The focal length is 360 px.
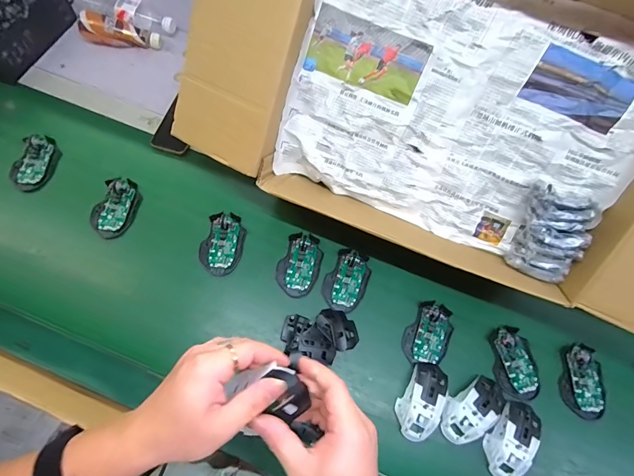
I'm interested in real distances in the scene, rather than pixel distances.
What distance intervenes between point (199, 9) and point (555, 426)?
0.842 metres

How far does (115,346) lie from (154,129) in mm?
426

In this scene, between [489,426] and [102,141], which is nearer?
[489,426]

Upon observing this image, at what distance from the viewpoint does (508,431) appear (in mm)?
539

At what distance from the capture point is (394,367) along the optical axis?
58.9 centimetres

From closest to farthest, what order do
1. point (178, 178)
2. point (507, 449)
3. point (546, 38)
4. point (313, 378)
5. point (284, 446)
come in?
point (284, 446) → point (313, 378) → point (546, 38) → point (507, 449) → point (178, 178)

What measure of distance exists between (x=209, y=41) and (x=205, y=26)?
0.066ft

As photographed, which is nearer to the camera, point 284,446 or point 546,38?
point 284,446

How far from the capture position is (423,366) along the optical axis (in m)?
0.583

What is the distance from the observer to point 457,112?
53.5 cm

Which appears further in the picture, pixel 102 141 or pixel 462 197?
pixel 102 141

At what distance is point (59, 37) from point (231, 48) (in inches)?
21.47

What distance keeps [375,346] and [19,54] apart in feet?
2.960

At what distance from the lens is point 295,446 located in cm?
30.0

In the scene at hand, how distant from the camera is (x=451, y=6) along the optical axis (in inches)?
18.81

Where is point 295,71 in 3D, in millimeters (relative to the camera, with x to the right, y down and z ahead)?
(-33, -247, 527)

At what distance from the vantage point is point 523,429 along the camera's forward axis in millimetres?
539

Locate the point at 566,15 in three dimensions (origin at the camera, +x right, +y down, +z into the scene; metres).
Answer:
(0.321, -0.286, 0.457)

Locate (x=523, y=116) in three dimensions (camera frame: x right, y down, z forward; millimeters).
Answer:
(299, -176, 515)

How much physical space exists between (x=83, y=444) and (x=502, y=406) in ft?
1.867

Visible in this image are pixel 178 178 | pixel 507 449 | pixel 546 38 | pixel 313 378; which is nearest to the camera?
pixel 313 378

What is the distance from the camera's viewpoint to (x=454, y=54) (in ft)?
1.654

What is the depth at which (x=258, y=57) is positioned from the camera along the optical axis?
501 mm
